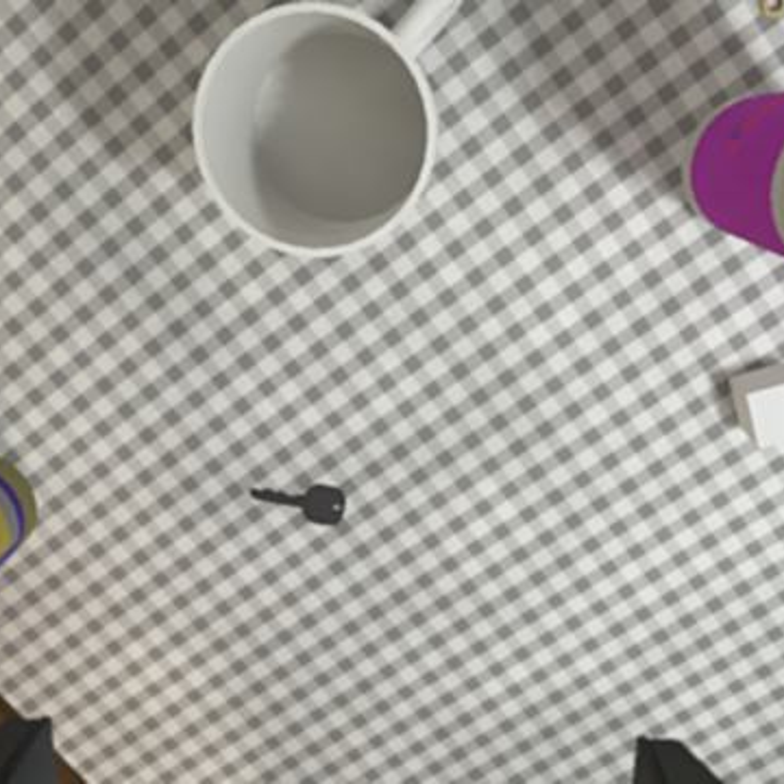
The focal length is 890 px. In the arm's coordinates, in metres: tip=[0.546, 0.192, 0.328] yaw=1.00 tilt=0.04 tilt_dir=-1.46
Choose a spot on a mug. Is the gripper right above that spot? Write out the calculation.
Mug: pixel (319, 125)
Where the gripper would land: (414, 325)
Offset right in the picture ≈ -0.047 m
Offset up in the picture ≈ 0.093 m
Picture right, in the arm's axes = (cos(yaw), sin(yaw)) = (cos(1.00), sin(1.00)) = (0.540, 0.841)
Picture up, in the arm's axes = (-sin(yaw), cos(yaw)) = (-0.841, 0.540)
Move = offset right × picture right + offset up × picture up = -0.047 × (0.540, 0.841) + 0.093 × (-0.841, 0.540) = (-0.104, 0.011) m
Target = tip + move = (0.546, 0.192) + (-0.104, 0.011) = (0.442, 0.203) m
Distance to move = √((-0.104)² + 0.011²) = 0.105 m
Lined up (within 0.02 m)? 0.105 ≥ 0.02, so no
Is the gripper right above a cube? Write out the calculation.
Cube: pixel (774, 403)
Where the gripper would land: (414, 325)
Offset right in the picture ≈ 0.170 m
Offset up in the picture ≈ -0.025 m
Picture right, in the arm's axes = (cos(yaw), sin(yaw)) = (cos(1.00), sin(1.00)) = (0.540, 0.841)
Picture up, in the arm's axes = (-sin(yaw), cos(yaw)) = (-0.841, 0.540)
Move = offset right × picture right + offset up × picture up = 0.170 × (0.540, 0.841) + (-0.025) × (-0.841, 0.540) = (0.113, 0.129) m
Target = tip + move = (0.546, 0.192) + (0.113, 0.129) = (0.659, 0.321) m
Distance to move = √(0.113² + 0.129²) = 0.171 m
Lined up (within 0.02 m)? 0.171 ≥ 0.02, so no
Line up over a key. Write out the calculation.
Key: pixel (310, 501)
Where the gripper would land: (414, 325)
Offset right in the picture ≈ -0.052 m
Offset up in the picture ≈ -0.096 m
Picture right, in the arm's axes = (cos(yaw), sin(yaw)) = (cos(1.00), sin(1.00)) = (0.540, 0.841)
Picture up, in the arm's axes = (-sin(yaw), cos(yaw)) = (-0.841, 0.540)
Move = offset right × picture right + offset up × picture up = -0.052 × (0.540, 0.841) + (-0.096) × (-0.841, 0.540) = (0.053, -0.096) m
Target = tip + move = (0.546, 0.192) + (0.053, -0.096) = (0.599, 0.096) m
Distance to move = √(0.053² + (-0.096)²) = 0.110 m
Already lined up (within 0.02 m)? 0.110 ≥ 0.02, so no
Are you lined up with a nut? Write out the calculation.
Nut: pixel (765, 9)
Where the gripper would land: (414, 325)
Offset right in the picture ≈ 0.149 m
Offset up in the picture ≈ 0.147 m
Picture right, in the arm's axes = (cos(yaw), sin(yaw)) = (cos(1.00), sin(1.00)) = (0.540, 0.841)
Picture up, in the arm's axes = (-sin(yaw), cos(yaw)) = (-0.841, 0.540)
Move = offset right × picture right + offset up × picture up = 0.149 × (0.540, 0.841) + 0.147 × (-0.841, 0.540) = (-0.043, 0.205) m
Target = tip + move = (0.546, 0.192) + (-0.043, 0.205) = (0.503, 0.397) m
Distance to move = √((-0.043)² + 0.205²) = 0.209 m
Lined up (within 0.02 m)? 0.209 ≥ 0.02, so no
